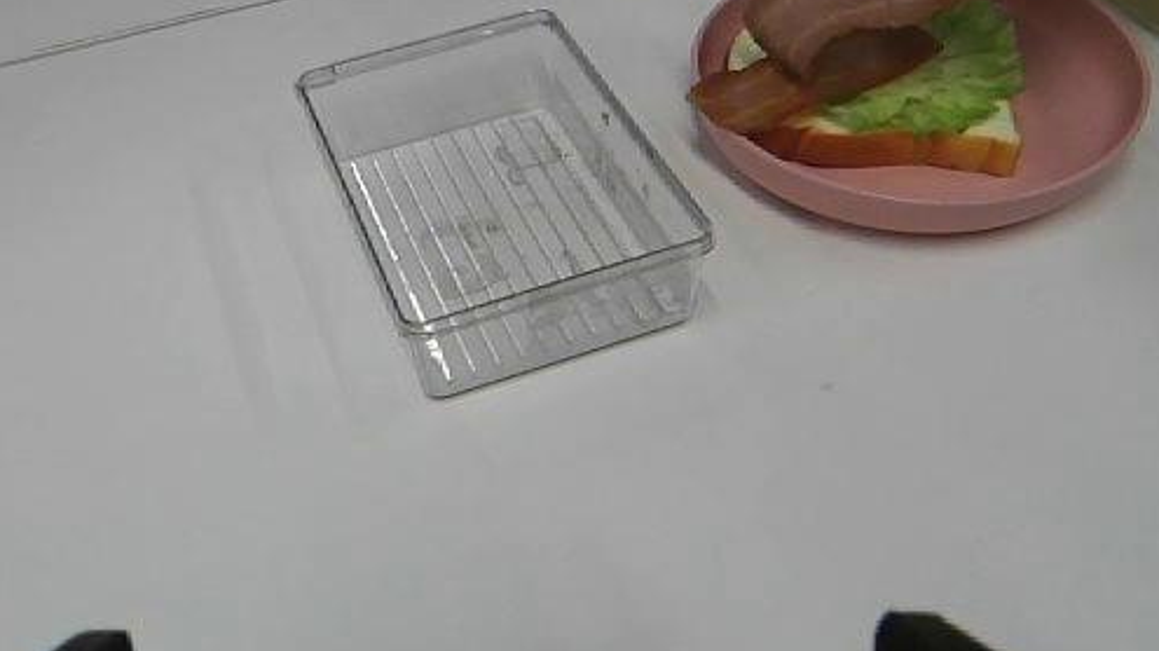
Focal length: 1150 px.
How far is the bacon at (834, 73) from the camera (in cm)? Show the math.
Actual size ≈ 12.0 cm
Endpoints: (702, 112), (936, 44)
Size in the image = √((936 - 702)² + (112 - 44)²) = 244 px
Depth = focal length · actual size / size in the image = 1150 · 12.0 / 244 = 56.6 cm
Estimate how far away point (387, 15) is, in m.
0.67
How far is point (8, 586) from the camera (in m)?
0.43
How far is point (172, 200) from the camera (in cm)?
57.4
